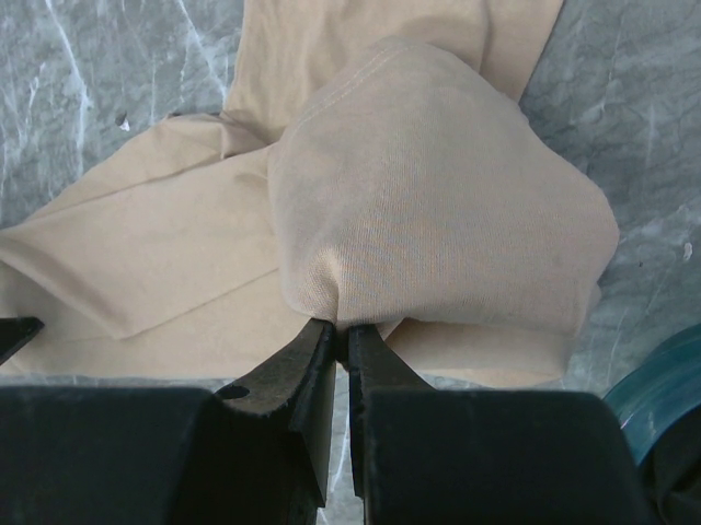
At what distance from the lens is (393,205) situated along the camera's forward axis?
0.14 metres

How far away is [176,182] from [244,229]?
0.213 ft

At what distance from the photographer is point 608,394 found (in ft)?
0.60

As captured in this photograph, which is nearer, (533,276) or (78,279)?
(533,276)

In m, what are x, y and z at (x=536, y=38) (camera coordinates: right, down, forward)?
(0.088, -0.110, 0.212)

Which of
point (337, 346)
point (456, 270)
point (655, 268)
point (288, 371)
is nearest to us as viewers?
point (288, 371)

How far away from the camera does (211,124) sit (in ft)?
0.94

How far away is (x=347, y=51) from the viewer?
245 mm

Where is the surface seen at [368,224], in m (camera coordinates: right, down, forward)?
(0.003, -0.012, 0.141)

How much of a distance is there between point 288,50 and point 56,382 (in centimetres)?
41.0

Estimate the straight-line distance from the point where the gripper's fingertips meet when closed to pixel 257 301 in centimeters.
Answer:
18.1

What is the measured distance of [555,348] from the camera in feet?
0.61

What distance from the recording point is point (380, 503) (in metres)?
0.03

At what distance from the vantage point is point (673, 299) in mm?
222

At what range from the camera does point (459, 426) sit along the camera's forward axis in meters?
0.03

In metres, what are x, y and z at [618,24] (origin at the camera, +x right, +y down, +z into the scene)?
(0.121, -0.110, 0.199)

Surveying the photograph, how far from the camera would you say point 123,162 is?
1.068 ft

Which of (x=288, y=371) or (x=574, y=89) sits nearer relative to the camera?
(x=288, y=371)

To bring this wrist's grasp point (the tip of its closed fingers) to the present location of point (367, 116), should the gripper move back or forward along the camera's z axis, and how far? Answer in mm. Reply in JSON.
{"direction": "forward", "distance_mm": 25}

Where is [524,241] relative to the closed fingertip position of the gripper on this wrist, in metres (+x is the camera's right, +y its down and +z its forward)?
(0.064, -0.025, 0.004)

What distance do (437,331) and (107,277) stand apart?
12.36 inches

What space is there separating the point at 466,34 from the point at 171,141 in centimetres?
20.9

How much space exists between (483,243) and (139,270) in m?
0.30

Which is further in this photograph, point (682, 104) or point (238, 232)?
point (238, 232)

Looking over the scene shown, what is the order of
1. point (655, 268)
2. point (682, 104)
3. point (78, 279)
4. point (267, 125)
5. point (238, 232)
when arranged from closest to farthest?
point (682, 104) < point (655, 268) < point (267, 125) < point (238, 232) < point (78, 279)

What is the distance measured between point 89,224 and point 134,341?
107 mm

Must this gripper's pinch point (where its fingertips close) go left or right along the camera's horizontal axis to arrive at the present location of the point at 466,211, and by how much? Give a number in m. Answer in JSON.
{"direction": "right", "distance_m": 0.043}
